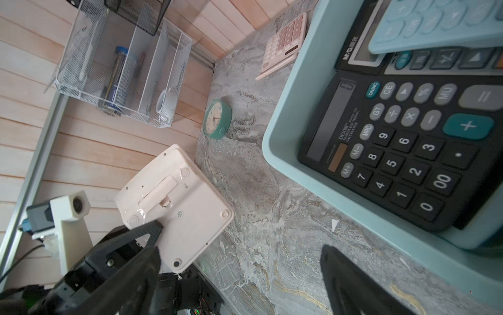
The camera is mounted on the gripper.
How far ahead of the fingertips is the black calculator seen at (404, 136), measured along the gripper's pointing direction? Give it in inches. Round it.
Something like 4 inches.
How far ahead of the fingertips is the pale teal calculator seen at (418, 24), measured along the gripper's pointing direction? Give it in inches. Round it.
Something like 5 inches.
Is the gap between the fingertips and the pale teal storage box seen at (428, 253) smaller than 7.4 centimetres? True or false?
false
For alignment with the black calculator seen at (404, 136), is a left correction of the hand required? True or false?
false
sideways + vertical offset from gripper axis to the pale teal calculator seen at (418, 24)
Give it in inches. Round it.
The gripper should go 6 inches right and 5 inches up.
